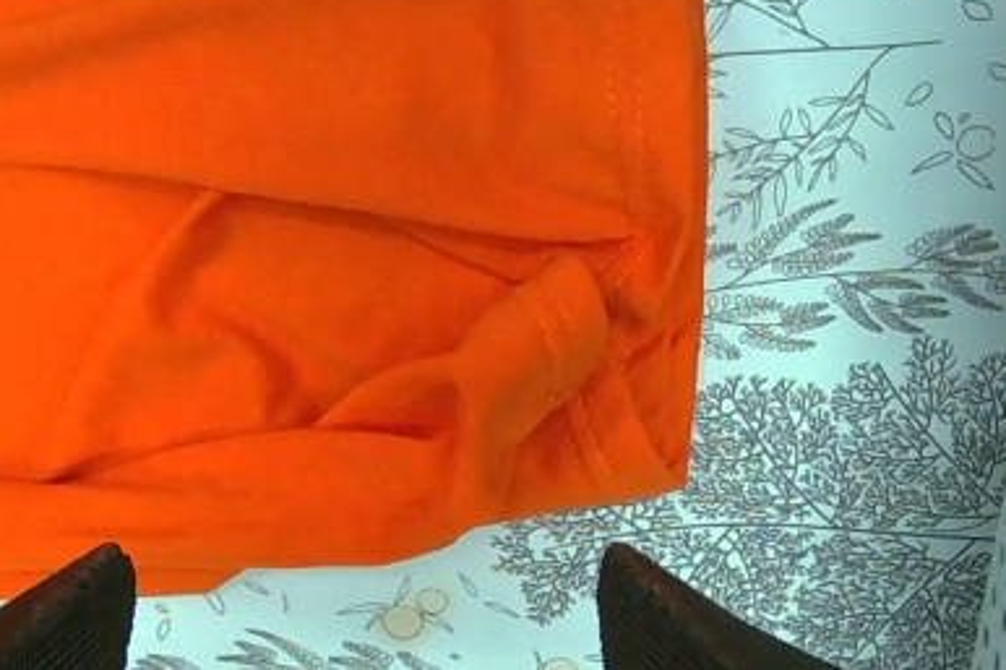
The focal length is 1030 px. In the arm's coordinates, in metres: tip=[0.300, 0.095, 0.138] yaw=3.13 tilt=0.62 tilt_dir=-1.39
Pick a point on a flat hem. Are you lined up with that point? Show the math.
Flat hem: pixel (634, 53)
Going straight down, the gripper lands at: (425, 405)
Error right in the picture: about 0.045 m
Error up in the picture: about 0.080 m
Picture right, in the arm's axes = (cos(yaw), sin(yaw)) = (cos(3.13), sin(3.13)) = (-1.000, 0.012)
Picture up, in the arm's axes = (-sin(yaw), cos(yaw)) = (-0.012, -1.000)
Move = error right * picture right + error up * picture up = 0.045 * (-1.000, 0.012) + 0.080 * (-0.012, -1.000) = (-0.046, -0.079) m
Target = tip + move = (0.300, 0.095) + (-0.046, -0.079) = (0.254, 0.016) m
Distance to move = sqrt((-0.046)^2 + (-0.079)^2) = 0.091 m
Lined up (within 0.02 m)? 0.091 >= 0.02, so no
